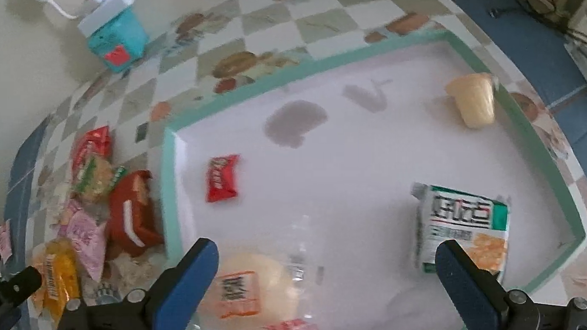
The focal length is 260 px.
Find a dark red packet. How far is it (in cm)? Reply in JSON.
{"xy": [221, 168], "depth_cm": 19.0}
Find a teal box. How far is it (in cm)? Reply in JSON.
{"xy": [120, 41], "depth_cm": 27.5}
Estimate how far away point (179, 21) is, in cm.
34.4
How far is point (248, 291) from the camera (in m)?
0.121
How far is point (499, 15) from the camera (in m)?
0.265
